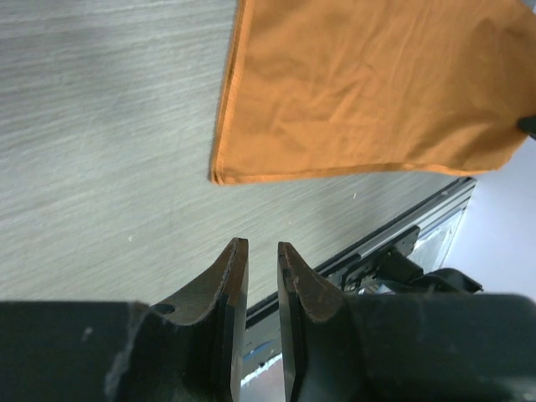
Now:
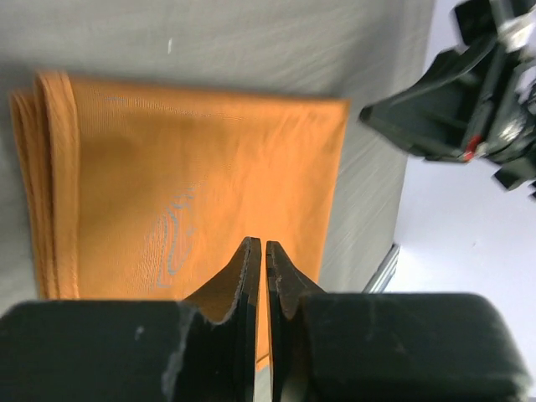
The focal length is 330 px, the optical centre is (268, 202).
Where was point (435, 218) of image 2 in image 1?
[523, 146]
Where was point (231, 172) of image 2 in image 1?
out of view
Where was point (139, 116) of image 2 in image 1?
out of view
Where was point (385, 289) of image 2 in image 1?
[450, 219]
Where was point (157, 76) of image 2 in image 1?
out of view
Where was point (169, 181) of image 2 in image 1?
out of view
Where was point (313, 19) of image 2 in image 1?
out of view
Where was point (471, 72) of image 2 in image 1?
out of view
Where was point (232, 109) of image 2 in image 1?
out of view
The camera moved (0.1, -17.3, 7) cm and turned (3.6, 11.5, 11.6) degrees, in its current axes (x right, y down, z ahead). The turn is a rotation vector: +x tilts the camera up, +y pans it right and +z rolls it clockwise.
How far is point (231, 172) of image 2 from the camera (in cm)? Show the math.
In image 1: out of view, so can't triangulate
Depth ≈ 20.5 cm
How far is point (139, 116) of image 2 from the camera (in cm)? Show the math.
In image 1: out of view, so can't triangulate
Depth ≈ 14.4 cm
